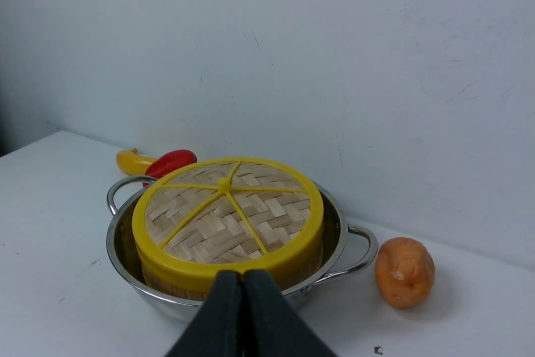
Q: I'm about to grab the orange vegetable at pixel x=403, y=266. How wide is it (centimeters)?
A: ~6.0 cm
